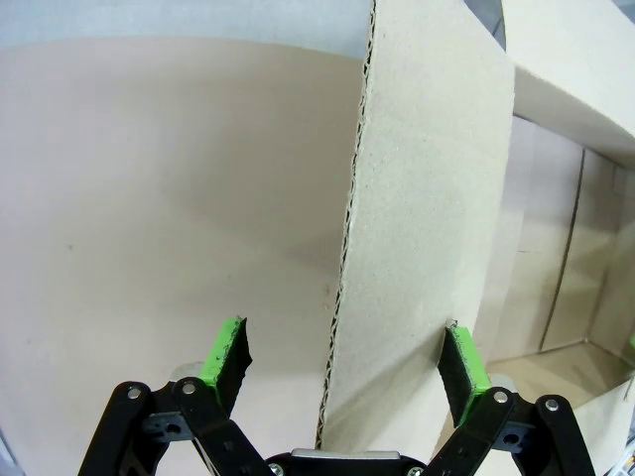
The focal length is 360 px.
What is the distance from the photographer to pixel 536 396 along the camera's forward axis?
28.1 centimetres

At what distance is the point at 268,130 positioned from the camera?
23.4 centimetres

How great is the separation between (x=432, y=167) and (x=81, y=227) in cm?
22.6

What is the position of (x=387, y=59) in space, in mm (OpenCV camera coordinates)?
(21, -55, 97)

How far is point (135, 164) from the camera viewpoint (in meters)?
0.215

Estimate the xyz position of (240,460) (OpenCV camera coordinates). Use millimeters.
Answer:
(-18, 50, 72)

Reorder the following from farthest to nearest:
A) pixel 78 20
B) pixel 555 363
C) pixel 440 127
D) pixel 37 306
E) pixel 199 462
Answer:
pixel 555 363 → pixel 199 462 → pixel 37 306 → pixel 78 20 → pixel 440 127

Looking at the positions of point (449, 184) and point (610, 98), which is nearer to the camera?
point (449, 184)

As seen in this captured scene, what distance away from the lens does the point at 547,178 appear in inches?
11.87

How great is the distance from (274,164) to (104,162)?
118 millimetres

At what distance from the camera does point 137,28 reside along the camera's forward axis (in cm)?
19.1

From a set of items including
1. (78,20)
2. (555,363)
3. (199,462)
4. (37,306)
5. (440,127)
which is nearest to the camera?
(440,127)

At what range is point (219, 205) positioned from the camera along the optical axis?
0.783ft

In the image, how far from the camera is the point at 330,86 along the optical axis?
0.237 meters

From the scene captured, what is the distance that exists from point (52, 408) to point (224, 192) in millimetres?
253

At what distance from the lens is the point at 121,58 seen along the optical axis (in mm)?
192

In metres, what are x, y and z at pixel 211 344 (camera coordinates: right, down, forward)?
(-0.082, 0.078, 0.262)

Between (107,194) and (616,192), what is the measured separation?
54.7 centimetres

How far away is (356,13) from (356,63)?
0.138ft

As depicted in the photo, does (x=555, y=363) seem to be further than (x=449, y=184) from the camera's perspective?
Yes

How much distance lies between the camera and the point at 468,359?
11.9 cm

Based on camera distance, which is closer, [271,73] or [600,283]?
[271,73]

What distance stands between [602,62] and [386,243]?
0.243 meters
